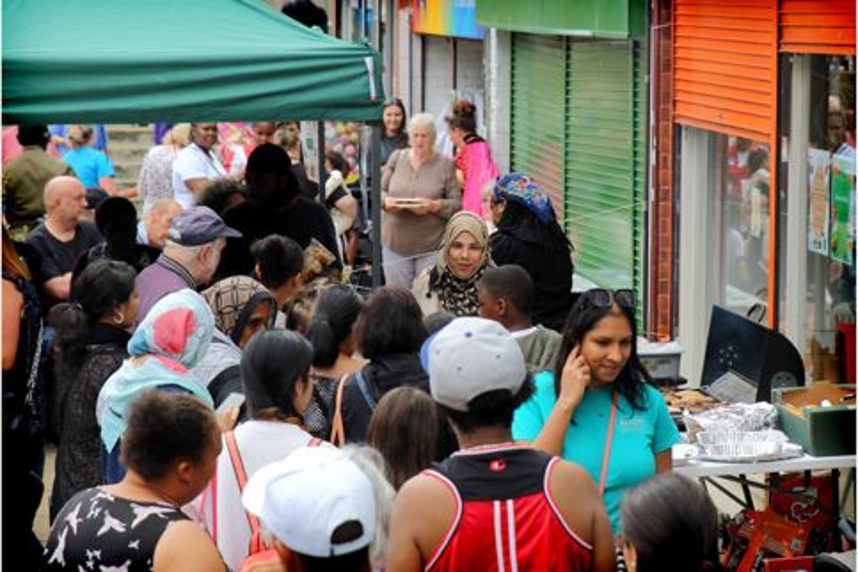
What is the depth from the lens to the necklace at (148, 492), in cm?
665.3
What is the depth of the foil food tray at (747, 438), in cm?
1044.0
